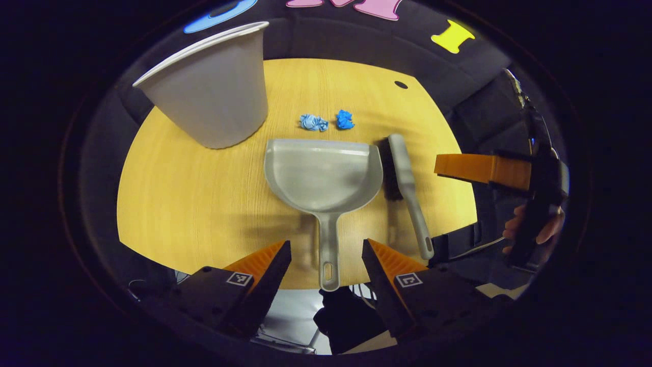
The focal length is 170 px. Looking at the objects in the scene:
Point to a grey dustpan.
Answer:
(322, 173)

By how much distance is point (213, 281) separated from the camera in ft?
0.200

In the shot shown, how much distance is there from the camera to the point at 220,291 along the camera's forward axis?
0.178 ft

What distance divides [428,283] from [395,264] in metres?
0.035

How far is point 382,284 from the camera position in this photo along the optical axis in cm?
8.3

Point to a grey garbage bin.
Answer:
(208, 97)

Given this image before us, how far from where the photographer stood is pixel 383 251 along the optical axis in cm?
11.7

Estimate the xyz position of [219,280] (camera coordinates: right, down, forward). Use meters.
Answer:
(-0.061, 0.061, 0.064)

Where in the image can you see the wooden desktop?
(194, 204)

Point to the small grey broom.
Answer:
(405, 186)

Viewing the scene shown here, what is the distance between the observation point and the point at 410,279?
0.069m

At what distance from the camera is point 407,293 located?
0.057 metres

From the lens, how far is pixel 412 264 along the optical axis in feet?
0.303

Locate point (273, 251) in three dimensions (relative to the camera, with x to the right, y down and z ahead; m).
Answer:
(-0.043, 0.061, 0.119)

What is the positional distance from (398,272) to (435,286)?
3.1 centimetres

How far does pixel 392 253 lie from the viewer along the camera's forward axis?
112mm
